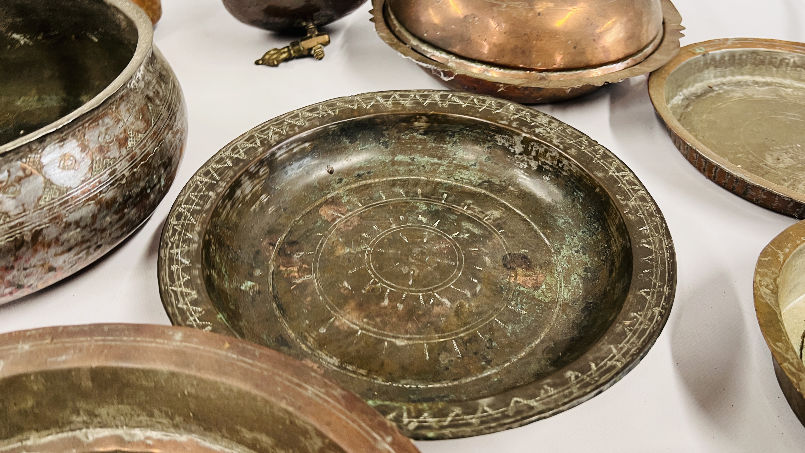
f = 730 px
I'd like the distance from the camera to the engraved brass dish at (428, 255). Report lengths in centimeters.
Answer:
48.5 centimeters
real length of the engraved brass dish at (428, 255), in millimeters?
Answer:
330 millimeters
